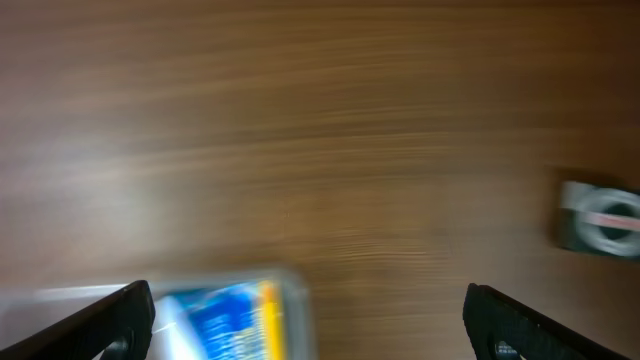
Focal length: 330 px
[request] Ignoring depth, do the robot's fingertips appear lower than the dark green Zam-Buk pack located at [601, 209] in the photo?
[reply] Yes.
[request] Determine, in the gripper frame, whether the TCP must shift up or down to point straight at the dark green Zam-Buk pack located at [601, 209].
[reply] Down.
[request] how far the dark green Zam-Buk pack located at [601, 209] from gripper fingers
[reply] 312 mm.
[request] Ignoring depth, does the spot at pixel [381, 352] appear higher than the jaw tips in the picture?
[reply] No.
